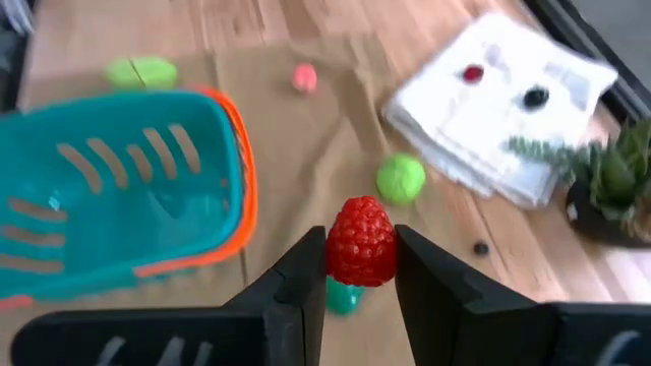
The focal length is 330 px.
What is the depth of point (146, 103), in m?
0.296
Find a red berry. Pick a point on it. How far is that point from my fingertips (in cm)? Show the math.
Where the fingertips would meet: at (362, 240), depth ~ 10.9 cm
Red berry: at (361, 242), depth ~ 9.8 cm
Forward = object depth - fingertip depth = 9.8 - 10.9 = -1.1 cm
Right of the fingertips ~ -0.1 cm
Down from the fingertips ~ -0.1 cm
Total distance = sqrt(forward**2 + right**2 + down**2) = sqrt((-1.1)**2 + (-0.1)**2 + (-0.1)**2) = 1.1 cm
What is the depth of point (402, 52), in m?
0.466
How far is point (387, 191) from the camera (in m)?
0.343
